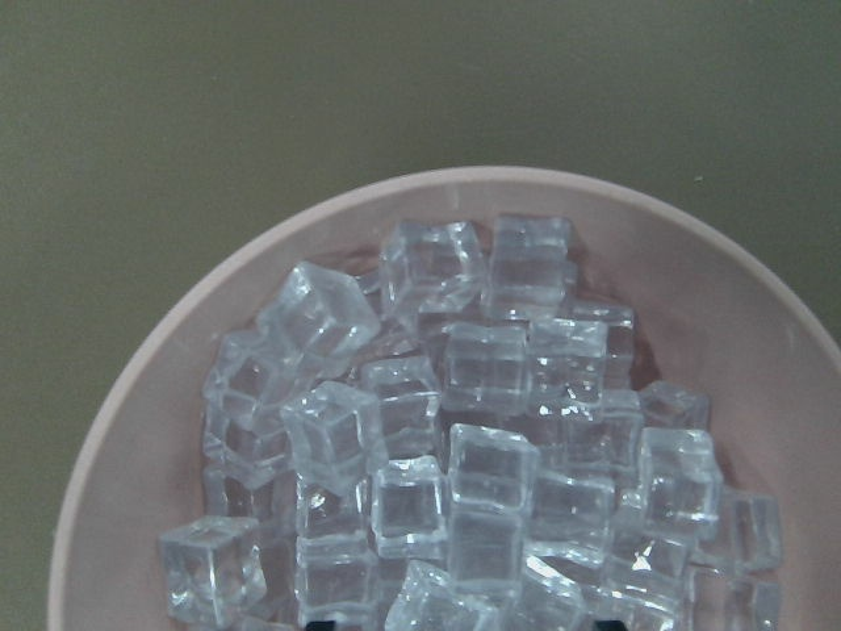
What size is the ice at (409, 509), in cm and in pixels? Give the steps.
Actual size ≈ 2.7 cm
Endpoints: (409, 460), (409, 556)
Size in the image = 556 - 460 = 96 px
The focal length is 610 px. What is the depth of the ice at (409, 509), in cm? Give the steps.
Depth = focal length · actual size / size in the image = 610 · 2.7 / 96 = 17.2 cm
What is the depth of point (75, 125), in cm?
23.6
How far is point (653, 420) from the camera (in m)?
0.188
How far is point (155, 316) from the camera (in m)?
0.234
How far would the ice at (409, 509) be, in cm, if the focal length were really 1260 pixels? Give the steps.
Depth = focal length · actual size / size in the image = 1260 · 2.7 / 96 = 35.4 cm
